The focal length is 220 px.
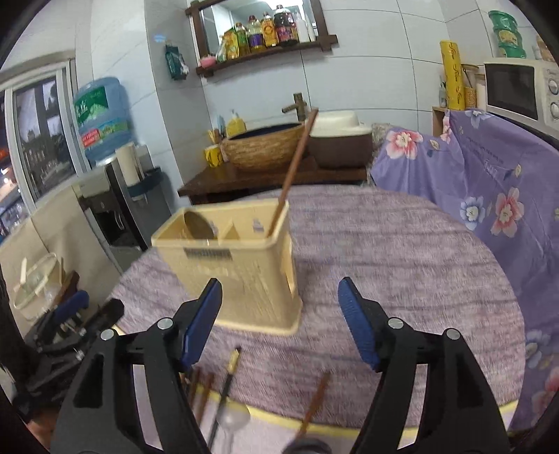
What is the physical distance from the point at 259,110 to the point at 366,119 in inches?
22.73

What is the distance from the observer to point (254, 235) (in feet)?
0.805

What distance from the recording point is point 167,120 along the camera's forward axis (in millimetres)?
794

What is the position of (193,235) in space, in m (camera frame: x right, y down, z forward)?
(-0.109, 0.013, 0.256)

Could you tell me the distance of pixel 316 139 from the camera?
0.649 m

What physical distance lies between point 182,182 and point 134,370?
0.871 m

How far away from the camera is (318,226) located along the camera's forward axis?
1.425ft

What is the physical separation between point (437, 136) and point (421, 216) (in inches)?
34.81

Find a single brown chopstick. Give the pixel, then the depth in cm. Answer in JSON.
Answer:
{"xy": [314, 402], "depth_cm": 16.6}

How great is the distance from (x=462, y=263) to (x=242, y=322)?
0.357 metres

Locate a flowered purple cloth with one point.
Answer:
(489, 182)

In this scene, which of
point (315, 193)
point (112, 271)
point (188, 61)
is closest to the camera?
point (315, 193)

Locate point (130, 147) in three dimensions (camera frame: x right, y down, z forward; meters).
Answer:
(-0.597, -0.309, 0.665)

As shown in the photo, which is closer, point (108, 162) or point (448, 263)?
point (448, 263)

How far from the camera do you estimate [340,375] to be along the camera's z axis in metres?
0.187

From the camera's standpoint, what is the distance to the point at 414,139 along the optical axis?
57.2 centimetres

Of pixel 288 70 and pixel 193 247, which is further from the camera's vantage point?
pixel 288 70

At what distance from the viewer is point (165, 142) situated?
0.828 metres

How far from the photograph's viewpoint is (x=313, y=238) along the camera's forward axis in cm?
40.5

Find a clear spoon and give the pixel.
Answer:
(234,417)

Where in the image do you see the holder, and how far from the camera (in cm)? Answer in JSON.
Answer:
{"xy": [241, 265], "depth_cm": 18.3}
